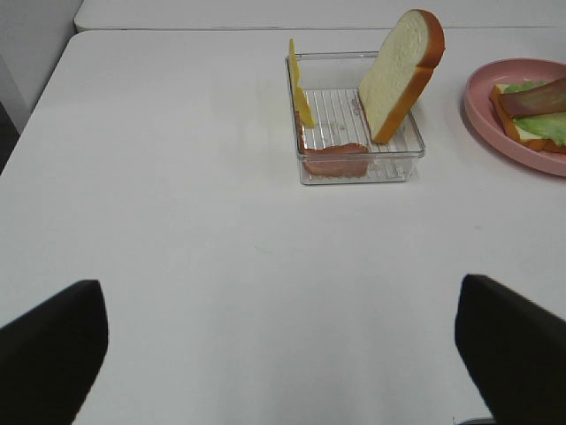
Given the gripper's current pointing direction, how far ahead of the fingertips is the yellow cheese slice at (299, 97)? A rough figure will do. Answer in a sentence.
In the gripper's forward direction, the gap from the tips to the yellow cheese slice at (299, 97) measures 17 inches.

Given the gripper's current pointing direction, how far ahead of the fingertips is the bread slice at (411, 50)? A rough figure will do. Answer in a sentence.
In the gripper's forward direction, the gap from the tips to the bread slice at (411, 50) measures 15 inches.

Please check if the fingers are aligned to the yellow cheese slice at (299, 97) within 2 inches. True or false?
true

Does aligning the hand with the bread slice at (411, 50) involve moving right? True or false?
true

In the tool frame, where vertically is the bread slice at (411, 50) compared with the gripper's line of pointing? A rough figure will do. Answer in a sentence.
On the wrist cam picture, the bread slice at (411, 50) is away from where the fingers aim, vertically, by 2 inches up.

